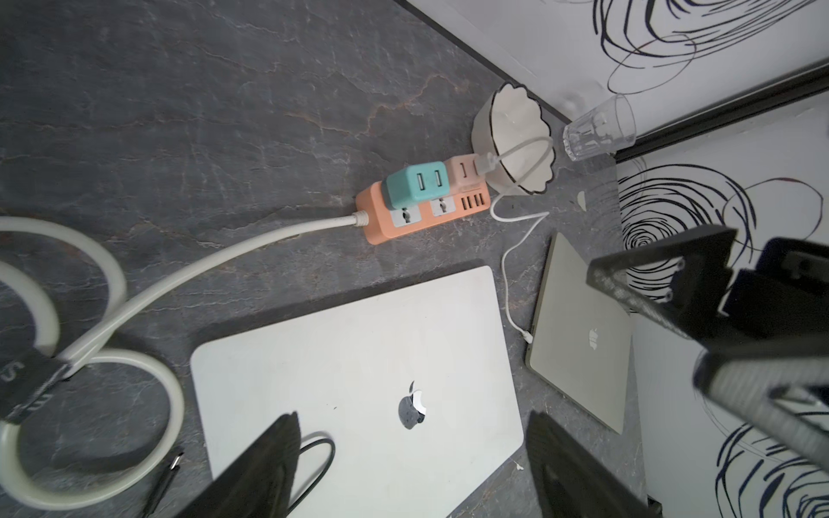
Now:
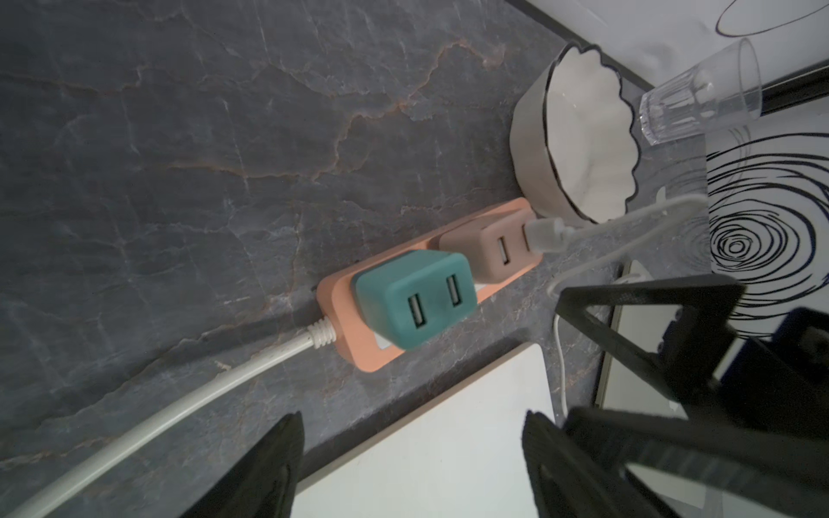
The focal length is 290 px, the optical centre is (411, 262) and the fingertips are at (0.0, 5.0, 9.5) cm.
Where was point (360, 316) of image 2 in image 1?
[385, 203]
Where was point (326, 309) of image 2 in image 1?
[362, 205]
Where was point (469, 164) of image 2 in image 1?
[445, 146]
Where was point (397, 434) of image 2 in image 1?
[400, 290]
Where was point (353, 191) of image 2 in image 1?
[377, 147]
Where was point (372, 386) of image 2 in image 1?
[384, 265]
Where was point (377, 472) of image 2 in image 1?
[387, 309]
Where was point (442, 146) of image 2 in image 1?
[429, 133]
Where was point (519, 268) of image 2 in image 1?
[472, 183]
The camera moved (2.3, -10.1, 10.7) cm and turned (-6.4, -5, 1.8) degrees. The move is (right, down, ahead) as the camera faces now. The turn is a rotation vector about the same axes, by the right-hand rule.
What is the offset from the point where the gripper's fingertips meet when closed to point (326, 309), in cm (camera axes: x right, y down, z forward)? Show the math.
Same point in image 1: (362, 205)
Lens distortion: small
With the camera's turn undone = (362, 205) rotated by (6.4, 5, -1.8) degrees = (384, 173)
Disparity in y = 173 - 309 = -136 px
Pixels from centre = 173 - 262 = -89 px
Depth = (focal length · move down - pixels from centre · move ahead) / disparity = (290 · (-10.1) - (-89) · 10.7) / (-136) = (-2929 - (-952.3)) / (-136) = -1976.7 / (-136) = 14.5 cm
Right of the camera ≈ -4.3 cm
Down from the camera ≈ 2.2 cm
Offset = (right, down, depth) - fingertips = (-4.3, 2.2, 14.5) - (0.0, 5.0, 9.5) = (-4.3, -2.8, 5.0) cm
Between the fingers? no
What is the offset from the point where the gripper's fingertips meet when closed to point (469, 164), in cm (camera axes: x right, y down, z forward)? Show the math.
Same point in image 1: (445, 146)
Lens distortion: small, but non-square pixels can throw off triangulation
Estimated depth ≈ 22.6 cm
Right of the camera ≈ 4.5 cm
Down from the camera ≈ -7.2 cm
Offset = (right, down, depth) - fingertips = (4.5, -7.2, 22.6) - (0.0, 5.0, 9.5) = (4.5, -12.2, 13.1) cm
Between the fingers? no
